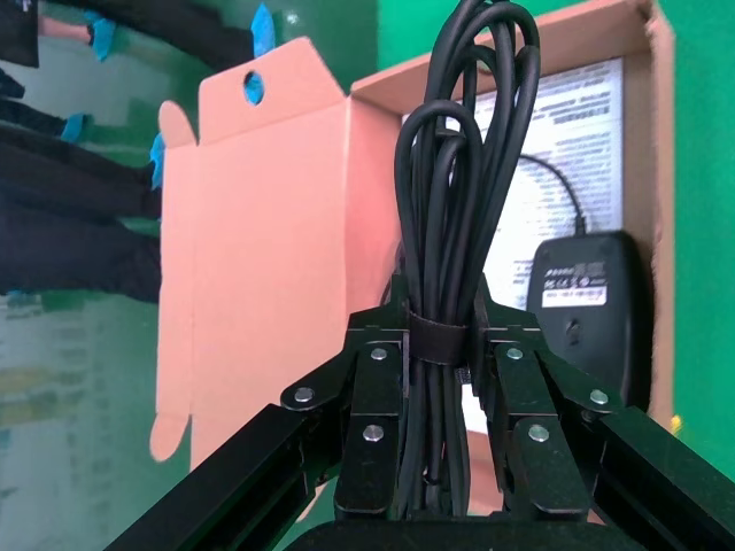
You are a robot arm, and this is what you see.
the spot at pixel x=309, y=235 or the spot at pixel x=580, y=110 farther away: spot at pixel x=309, y=235
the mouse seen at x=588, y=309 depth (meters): 0.231
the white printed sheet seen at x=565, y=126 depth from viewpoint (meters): 0.253
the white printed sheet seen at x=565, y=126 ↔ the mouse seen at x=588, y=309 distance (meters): 0.097
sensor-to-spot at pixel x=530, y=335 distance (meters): 0.130
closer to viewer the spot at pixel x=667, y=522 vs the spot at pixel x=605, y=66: spot at pixel x=667, y=522
